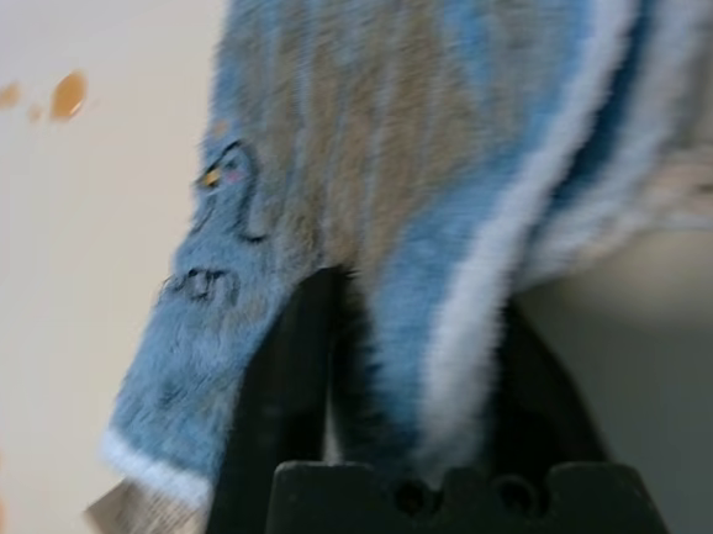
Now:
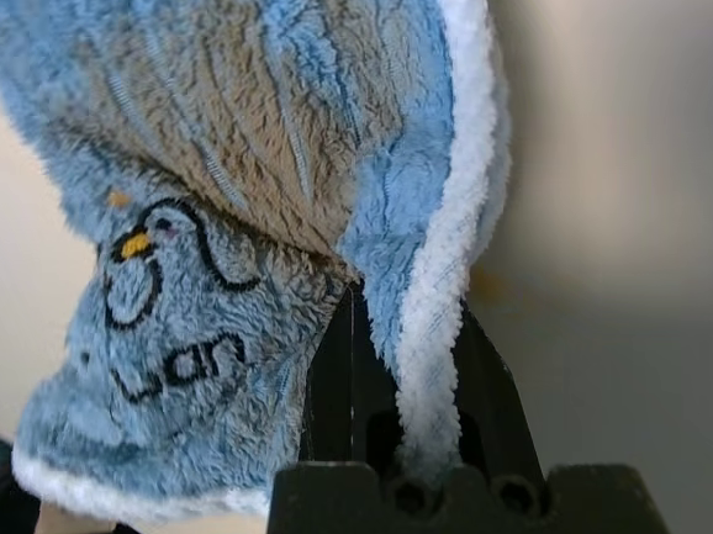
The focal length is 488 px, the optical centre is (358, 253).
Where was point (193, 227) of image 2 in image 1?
moved
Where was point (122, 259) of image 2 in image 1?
moved
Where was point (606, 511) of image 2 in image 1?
on the gripper
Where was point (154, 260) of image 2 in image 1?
moved
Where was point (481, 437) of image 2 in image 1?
on the gripper
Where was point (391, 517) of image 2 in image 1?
on the gripper
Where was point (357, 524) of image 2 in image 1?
on the gripper
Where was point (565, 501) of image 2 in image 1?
on the gripper
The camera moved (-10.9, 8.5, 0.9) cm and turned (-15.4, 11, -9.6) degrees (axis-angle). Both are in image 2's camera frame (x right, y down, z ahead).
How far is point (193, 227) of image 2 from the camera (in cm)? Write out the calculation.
Match in image 1: it moved, so can't triangulate
Estimated depth ≈ 13.4 cm
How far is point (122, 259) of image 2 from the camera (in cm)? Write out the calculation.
Match in image 1: it moved, so can't triangulate
Estimated depth ≈ 13.5 cm
